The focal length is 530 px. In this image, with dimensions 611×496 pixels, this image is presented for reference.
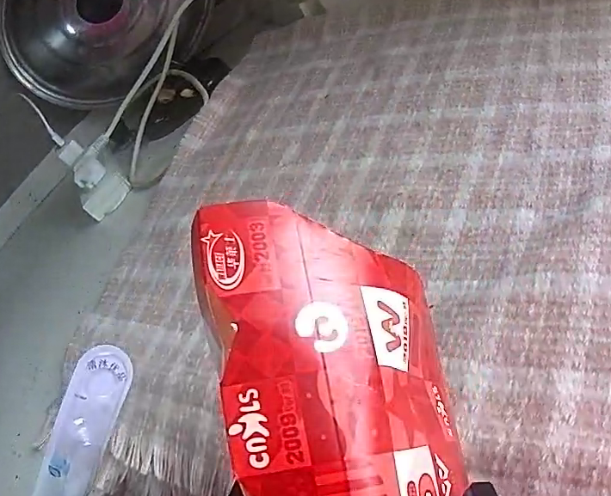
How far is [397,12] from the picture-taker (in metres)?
0.488

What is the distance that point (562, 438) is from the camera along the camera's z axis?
0.567 feet

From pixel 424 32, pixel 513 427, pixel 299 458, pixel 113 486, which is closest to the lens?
pixel 299 458

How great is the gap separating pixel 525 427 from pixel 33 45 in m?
0.735

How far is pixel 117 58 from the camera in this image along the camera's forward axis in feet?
2.190

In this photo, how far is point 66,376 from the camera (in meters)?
0.405

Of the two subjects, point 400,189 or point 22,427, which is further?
point 22,427

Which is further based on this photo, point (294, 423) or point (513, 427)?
point (513, 427)

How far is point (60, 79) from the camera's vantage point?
66.5 centimetres

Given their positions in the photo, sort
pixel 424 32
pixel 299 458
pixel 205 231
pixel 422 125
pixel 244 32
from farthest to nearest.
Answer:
pixel 244 32, pixel 424 32, pixel 422 125, pixel 205 231, pixel 299 458

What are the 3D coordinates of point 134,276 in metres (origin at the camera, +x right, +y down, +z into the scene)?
(-0.144, 0.020, 0.433)

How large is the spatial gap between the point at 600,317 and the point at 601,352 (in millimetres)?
16

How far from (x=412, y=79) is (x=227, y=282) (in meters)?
0.345

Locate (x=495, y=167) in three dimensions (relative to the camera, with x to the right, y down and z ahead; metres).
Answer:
(0.111, -0.051, 0.301)

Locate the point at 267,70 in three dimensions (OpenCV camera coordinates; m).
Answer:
(-0.043, -0.191, 0.545)

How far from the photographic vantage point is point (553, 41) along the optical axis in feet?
1.160

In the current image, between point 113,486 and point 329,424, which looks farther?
point 113,486

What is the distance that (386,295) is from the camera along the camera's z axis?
113mm

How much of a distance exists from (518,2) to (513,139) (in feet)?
0.634

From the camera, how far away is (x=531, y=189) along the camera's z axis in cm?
27.5

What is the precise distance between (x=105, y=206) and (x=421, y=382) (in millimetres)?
523

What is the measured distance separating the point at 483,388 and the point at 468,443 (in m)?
0.025

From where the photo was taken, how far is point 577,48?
13.22 inches
